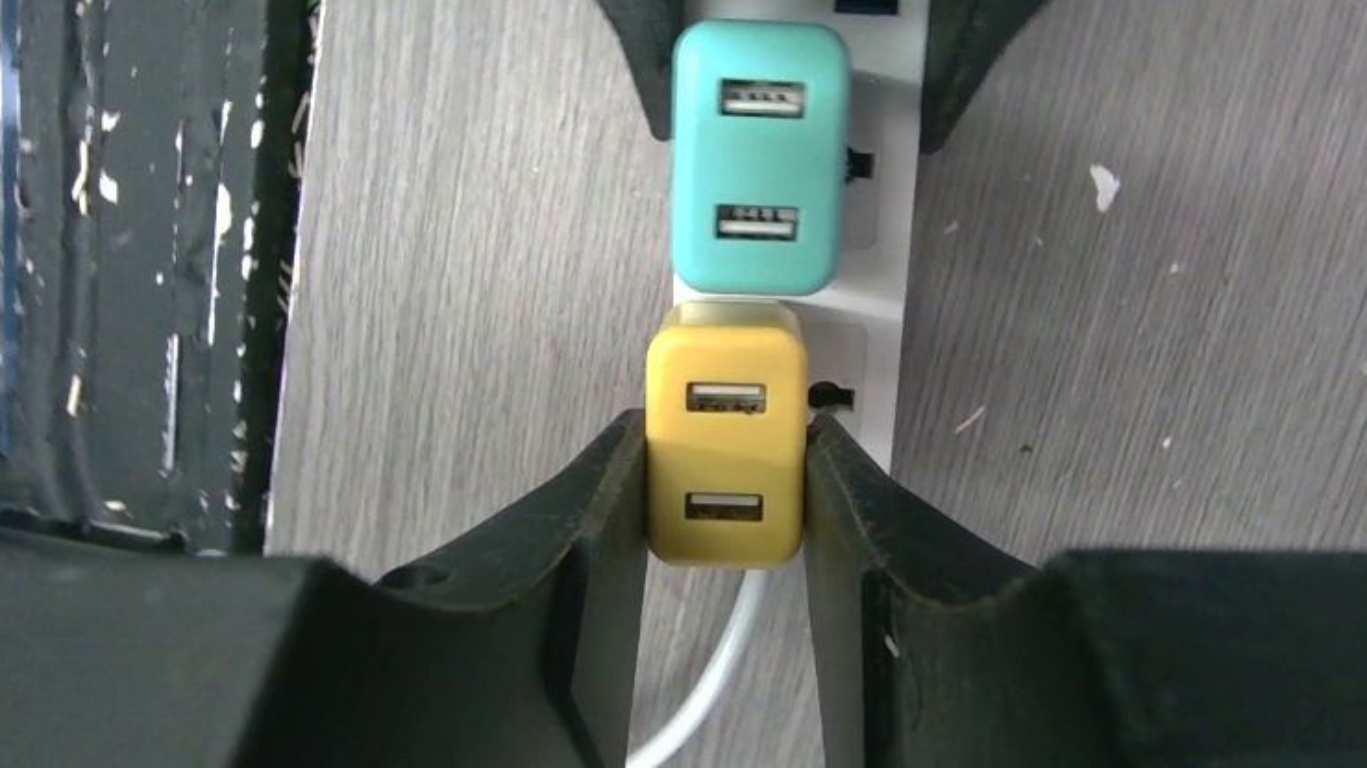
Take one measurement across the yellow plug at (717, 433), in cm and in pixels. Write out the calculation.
True size ≈ 2.5 cm
Edges: (646, 433), (805, 433)
Size in the image = 805 - 646 = 159 px
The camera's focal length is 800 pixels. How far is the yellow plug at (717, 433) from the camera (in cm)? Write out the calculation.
Depth = focal length · true size / size in the image = 800 · 2.5 / 159 = 12.6 cm
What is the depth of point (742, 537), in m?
0.128
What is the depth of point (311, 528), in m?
0.215
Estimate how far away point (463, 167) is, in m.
0.194
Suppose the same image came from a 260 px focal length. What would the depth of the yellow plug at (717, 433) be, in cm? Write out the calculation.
Depth = focal length · true size / size in the image = 260 · 2.5 / 159 = 4.1 cm
